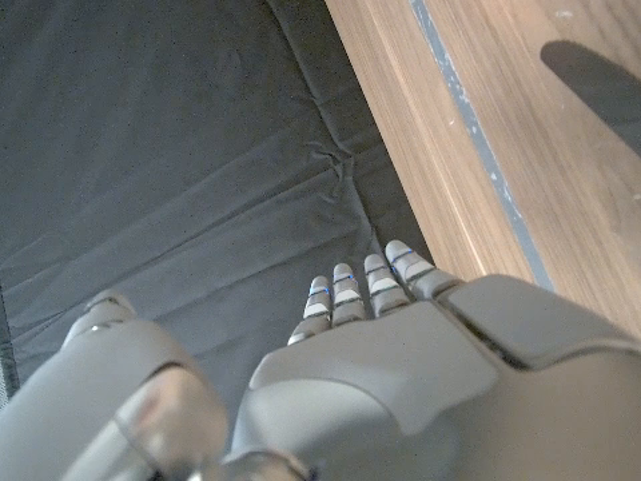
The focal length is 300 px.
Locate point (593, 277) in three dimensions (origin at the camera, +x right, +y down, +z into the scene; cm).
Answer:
(15.6, 2.0, 18.1)

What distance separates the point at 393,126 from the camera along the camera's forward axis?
0.43 m

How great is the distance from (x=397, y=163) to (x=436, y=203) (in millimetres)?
121

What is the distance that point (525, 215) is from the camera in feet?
0.72

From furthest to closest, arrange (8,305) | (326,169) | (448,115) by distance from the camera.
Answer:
(8,305)
(326,169)
(448,115)

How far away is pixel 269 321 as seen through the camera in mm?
515

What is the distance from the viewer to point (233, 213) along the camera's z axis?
1.768 ft

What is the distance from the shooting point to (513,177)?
0.709ft

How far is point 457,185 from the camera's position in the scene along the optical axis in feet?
1.01

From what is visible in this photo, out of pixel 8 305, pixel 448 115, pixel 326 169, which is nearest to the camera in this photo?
pixel 448 115

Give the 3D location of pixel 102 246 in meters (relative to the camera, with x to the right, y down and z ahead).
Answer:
(-0.440, 0.011, 0.571)

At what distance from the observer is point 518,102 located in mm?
185

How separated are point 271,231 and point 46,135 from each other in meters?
0.56

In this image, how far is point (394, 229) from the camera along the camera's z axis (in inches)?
19.69

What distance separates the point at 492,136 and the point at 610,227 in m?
0.09

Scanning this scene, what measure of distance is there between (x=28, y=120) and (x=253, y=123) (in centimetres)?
53.7

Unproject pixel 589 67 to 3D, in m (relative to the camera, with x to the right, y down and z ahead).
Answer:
(0.116, -0.068, 0.137)

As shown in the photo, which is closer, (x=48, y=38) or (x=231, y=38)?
(x=231, y=38)

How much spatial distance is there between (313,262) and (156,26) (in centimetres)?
55.1

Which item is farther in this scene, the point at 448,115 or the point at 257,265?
the point at 257,265

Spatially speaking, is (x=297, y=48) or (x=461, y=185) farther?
(x=297, y=48)

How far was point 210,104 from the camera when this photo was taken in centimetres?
56.5

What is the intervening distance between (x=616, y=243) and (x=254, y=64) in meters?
0.57
